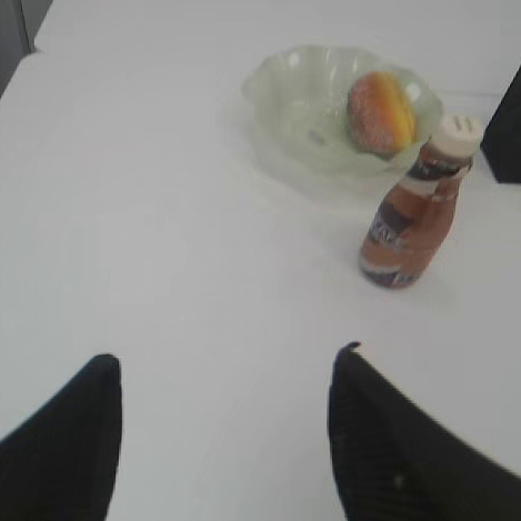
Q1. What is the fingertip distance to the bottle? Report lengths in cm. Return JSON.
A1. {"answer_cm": 34.9}

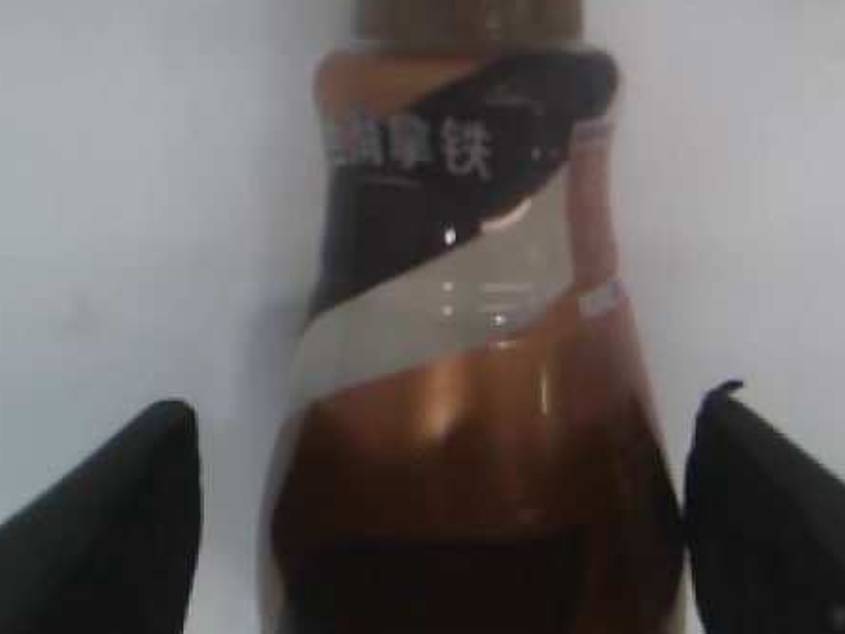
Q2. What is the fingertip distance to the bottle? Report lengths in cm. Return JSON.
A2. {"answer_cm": 1.9}

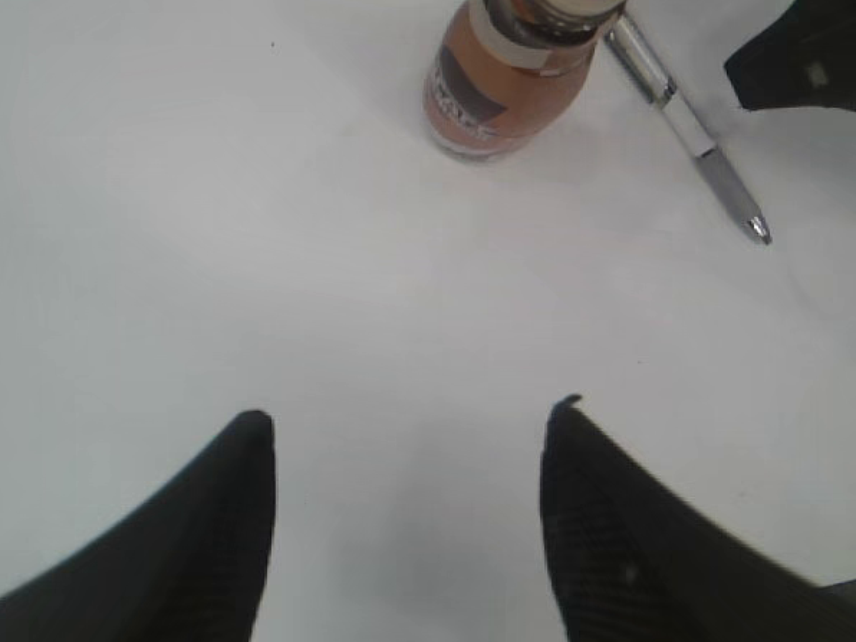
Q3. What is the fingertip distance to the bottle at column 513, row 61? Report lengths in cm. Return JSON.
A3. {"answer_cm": 16.1}

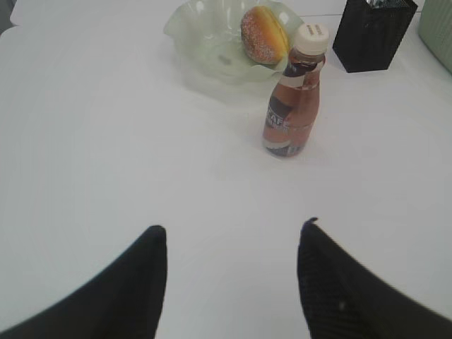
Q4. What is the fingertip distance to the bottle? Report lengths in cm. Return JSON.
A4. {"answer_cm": 29.1}

